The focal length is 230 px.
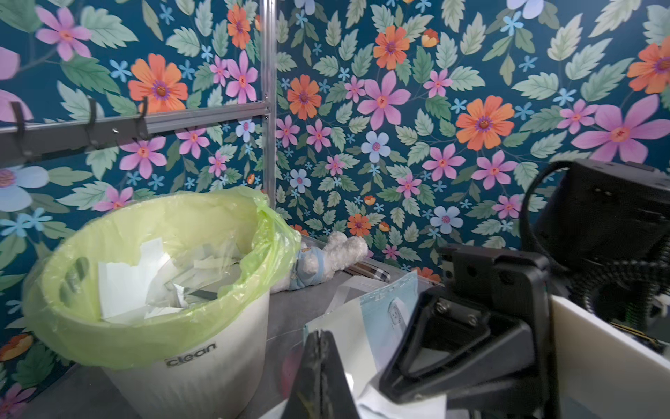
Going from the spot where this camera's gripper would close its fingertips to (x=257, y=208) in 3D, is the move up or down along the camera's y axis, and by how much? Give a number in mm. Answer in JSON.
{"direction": "up", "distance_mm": 55}

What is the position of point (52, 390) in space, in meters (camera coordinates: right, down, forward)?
(-0.487, 0.303, 0.418)

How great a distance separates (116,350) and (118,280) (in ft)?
0.613

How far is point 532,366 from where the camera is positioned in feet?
0.438

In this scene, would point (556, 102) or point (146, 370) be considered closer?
point (146, 370)

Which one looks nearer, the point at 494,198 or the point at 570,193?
the point at 570,193

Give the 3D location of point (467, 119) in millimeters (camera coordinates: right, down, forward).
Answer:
(371, -222, 602)

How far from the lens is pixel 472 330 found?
0.458 feet

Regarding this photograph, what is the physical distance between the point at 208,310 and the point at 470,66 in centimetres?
70.5

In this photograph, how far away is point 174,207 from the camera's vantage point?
0.422 meters

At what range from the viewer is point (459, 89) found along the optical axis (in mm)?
583

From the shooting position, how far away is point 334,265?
25.58 inches

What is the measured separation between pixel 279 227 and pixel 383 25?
56.8 centimetres

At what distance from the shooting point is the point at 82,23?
0.355 m

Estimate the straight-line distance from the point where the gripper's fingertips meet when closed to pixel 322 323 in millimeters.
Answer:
237

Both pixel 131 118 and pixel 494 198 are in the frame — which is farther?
pixel 494 198

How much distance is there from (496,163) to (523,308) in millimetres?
614

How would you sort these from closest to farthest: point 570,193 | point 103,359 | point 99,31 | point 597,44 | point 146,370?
1. point 570,193
2. point 103,359
3. point 146,370
4. point 99,31
5. point 597,44

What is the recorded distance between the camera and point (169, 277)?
16.53 inches

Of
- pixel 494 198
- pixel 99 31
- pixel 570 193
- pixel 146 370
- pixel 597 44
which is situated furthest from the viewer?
pixel 494 198

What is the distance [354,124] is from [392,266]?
0.491 m

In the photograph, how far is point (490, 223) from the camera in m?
0.678

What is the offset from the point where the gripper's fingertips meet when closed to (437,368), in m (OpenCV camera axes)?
(0.063, 0.031, 0.034)

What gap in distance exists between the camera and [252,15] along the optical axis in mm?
646

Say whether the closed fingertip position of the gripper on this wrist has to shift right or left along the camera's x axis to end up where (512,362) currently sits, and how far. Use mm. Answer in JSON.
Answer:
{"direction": "right", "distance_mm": 105}

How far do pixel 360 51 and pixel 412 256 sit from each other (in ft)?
2.042

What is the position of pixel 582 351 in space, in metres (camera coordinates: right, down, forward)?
(0.137, 0.069, 0.123)
